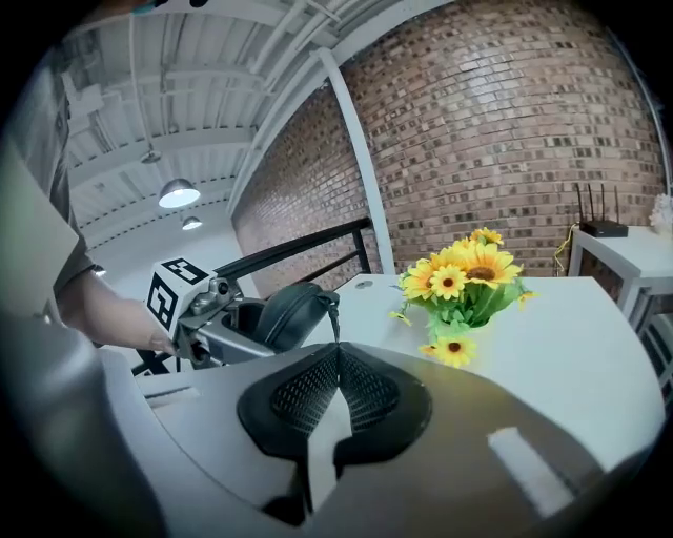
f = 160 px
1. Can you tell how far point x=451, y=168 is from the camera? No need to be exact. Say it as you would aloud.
seventy-four centimetres
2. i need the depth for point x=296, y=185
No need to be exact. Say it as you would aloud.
one hundred seventy-eight centimetres
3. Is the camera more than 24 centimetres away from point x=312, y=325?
no
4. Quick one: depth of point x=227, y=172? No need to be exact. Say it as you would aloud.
three hundred six centimetres
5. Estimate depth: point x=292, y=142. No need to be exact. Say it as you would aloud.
one hundred fifty-three centimetres
